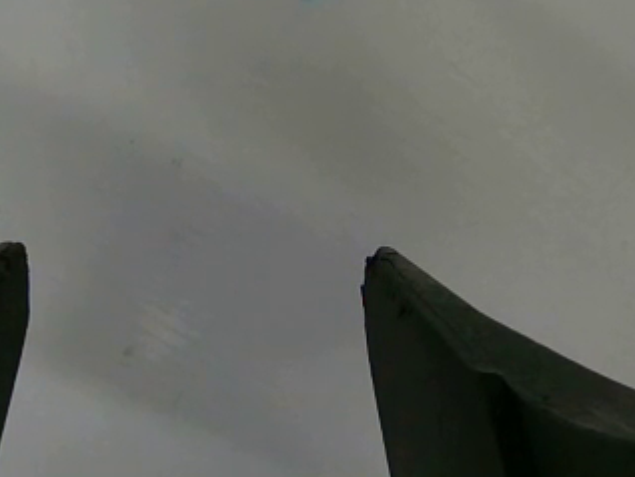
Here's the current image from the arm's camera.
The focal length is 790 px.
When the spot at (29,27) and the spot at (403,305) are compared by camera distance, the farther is the spot at (29,27).
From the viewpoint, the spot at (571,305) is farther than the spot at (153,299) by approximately 4.6 centimetres.
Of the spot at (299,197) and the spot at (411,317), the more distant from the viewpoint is the spot at (299,197).
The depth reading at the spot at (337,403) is 27.3 centimetres.
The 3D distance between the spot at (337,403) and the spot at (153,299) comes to 7.6 centimetres.
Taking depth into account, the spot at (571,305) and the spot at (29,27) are 20.0 centimetres apart.
